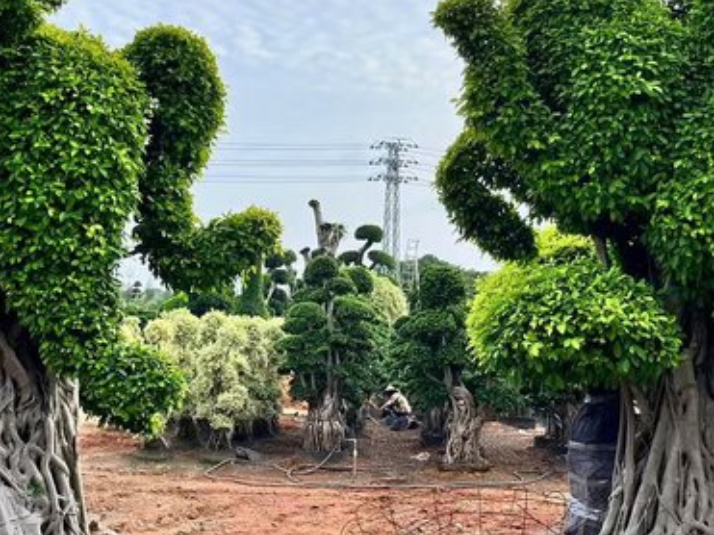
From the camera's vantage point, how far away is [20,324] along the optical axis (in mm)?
6714

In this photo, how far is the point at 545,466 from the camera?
21.2 meters

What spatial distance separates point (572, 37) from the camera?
6856mm

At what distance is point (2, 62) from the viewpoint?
650 cm

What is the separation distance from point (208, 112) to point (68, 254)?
186 centimetres

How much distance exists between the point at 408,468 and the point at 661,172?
15220mm

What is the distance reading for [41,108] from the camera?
630cm

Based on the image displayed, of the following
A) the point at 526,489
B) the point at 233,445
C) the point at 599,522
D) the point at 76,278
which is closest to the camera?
the point at 76,278

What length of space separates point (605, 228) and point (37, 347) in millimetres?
3691

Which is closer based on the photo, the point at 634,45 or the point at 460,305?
the point at 634,45

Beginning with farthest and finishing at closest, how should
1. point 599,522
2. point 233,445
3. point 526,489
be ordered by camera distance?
point 233,445 > point 526,489 > point 599,522

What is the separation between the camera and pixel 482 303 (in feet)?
24.1

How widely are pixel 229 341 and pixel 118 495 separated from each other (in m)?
5.26

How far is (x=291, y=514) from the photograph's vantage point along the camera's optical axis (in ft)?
52.5

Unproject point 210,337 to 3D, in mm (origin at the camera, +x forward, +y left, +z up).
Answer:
(22644, 3053, -1450)

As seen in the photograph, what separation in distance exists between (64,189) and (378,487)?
13.5 m

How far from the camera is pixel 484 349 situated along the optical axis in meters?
6.49

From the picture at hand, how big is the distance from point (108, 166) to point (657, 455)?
12.5ft

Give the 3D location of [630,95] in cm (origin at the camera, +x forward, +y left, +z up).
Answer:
(644, -162, 102)

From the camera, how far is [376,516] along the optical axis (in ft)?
53.0

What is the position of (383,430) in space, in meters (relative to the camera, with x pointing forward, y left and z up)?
(26.25, -0.63, -3.85)

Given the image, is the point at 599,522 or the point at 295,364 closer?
the point at 599,522
